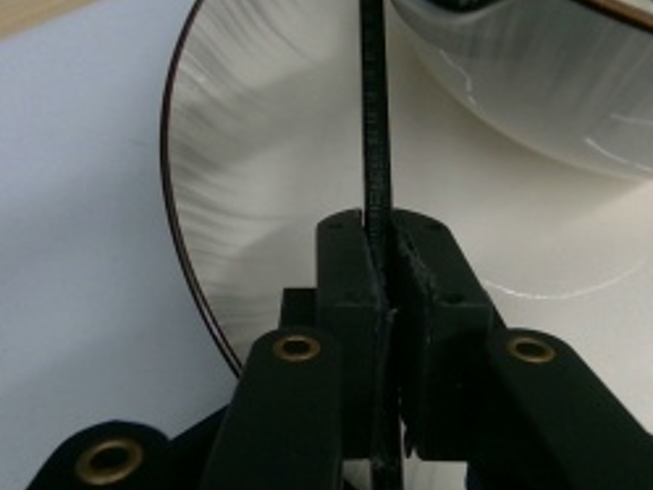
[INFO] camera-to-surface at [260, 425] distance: 58mm
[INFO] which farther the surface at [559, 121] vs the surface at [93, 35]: the surface at [93, 35]
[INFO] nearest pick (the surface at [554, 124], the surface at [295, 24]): the surface at [554, 124]
